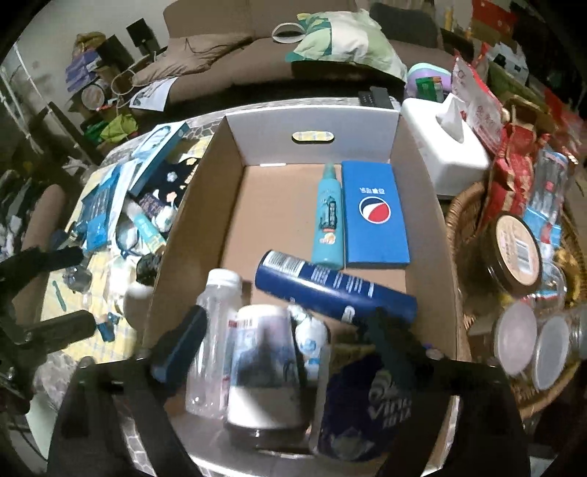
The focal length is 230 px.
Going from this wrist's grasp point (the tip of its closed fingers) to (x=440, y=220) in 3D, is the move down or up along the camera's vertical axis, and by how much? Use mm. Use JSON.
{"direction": "up", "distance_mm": 57}

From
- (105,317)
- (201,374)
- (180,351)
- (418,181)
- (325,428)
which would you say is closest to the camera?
(180,351)

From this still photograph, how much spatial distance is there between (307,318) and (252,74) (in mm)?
947

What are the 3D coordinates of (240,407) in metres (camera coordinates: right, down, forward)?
(-0.039, 0.136, 0.150)

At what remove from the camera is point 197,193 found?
23.7 centimetres

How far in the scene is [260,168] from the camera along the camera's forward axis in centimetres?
36.2

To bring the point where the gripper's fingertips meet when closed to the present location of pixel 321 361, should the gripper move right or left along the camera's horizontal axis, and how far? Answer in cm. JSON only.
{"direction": "right", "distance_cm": 2.6}

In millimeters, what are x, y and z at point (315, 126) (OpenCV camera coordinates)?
(39, -164, 286)

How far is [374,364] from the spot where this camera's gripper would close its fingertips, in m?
0.07

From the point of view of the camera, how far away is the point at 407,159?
24.1 centimetres

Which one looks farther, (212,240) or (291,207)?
(291,207)

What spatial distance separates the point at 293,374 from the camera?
17.5 cm

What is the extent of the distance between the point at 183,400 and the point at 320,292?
19.4 cm

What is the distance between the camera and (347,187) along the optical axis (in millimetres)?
289

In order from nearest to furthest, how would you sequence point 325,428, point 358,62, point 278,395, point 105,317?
1. point 325,428
2. point 278,395
3. point 105,317
4. point 358,62

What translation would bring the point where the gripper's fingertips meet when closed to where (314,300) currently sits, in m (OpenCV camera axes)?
(0.025, 0.019, 0.084)

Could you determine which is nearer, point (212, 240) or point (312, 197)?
point (212, 240)

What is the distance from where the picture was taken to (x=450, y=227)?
20.0 centimetres

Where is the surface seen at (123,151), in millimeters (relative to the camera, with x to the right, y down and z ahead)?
(-507, -285, 520)

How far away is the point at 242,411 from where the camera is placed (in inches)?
5.80

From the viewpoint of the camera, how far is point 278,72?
0.72m

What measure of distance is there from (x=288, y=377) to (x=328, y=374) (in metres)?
0.04

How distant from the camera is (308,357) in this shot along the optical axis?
0.21 m

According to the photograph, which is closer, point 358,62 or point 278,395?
point 278,395

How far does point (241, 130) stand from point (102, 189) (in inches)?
12.84

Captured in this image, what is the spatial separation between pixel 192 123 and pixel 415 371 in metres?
0.64

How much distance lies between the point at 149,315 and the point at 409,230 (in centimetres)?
28.6
